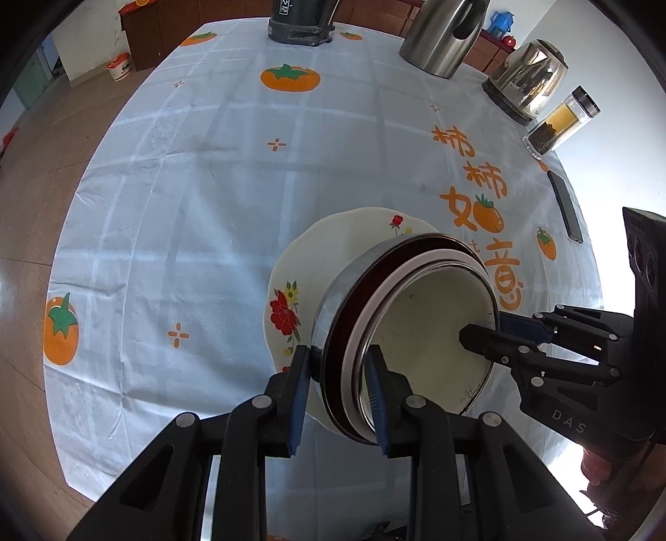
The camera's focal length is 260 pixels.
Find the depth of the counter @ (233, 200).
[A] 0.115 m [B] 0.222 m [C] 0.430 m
[B] 0.222 m
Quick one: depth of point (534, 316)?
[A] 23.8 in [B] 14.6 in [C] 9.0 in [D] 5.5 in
[D] 5.5 in
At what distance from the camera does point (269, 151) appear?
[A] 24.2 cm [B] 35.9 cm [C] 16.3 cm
[A] 24.2 cm
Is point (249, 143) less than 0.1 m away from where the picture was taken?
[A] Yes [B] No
[B] No
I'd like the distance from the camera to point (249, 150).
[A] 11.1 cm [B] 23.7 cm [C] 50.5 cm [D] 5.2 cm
[B] 23.7 cm
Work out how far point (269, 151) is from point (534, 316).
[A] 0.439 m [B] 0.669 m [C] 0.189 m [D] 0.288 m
[D] 0.288 m
